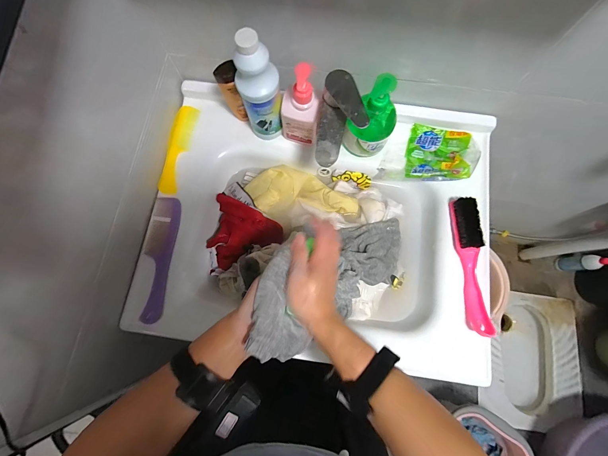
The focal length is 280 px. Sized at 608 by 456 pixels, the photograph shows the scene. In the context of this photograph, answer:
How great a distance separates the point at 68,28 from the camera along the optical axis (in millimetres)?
308

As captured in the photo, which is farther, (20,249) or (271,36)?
(271,36)

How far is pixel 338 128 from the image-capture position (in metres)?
0.422

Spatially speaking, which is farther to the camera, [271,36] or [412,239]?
[412,239]

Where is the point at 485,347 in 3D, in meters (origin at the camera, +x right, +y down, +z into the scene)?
(0.289, 0.190, 0.443)

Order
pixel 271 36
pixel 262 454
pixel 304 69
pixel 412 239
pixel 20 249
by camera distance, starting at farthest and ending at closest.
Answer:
pixel 412 239 → pixel 271 36 → pixel 304 69 → pixel 262 454 → pixel 20 249

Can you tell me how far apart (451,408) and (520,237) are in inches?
31.21

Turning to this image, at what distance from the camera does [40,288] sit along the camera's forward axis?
319 millimetres

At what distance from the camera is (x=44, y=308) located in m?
0.329

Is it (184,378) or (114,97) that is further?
(114,97)

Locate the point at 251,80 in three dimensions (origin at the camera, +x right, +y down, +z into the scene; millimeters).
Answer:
(-77, -214, 406)

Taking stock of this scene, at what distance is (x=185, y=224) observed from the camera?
50.2 centimetres

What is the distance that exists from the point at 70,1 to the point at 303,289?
16.04 inches

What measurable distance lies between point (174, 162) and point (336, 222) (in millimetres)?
326

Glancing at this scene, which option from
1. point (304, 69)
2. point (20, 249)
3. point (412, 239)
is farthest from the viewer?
point (412, 239)

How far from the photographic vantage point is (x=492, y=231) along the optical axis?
41.24 inches

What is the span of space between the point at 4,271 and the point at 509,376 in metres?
1.789

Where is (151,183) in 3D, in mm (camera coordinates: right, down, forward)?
(-270, -79, 495)

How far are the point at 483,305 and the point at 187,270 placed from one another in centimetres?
50.6

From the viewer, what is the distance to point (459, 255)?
47.8 centimetres

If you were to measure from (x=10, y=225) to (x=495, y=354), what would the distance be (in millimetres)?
1513

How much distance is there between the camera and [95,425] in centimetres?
25.6

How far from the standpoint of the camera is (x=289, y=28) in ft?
1.535
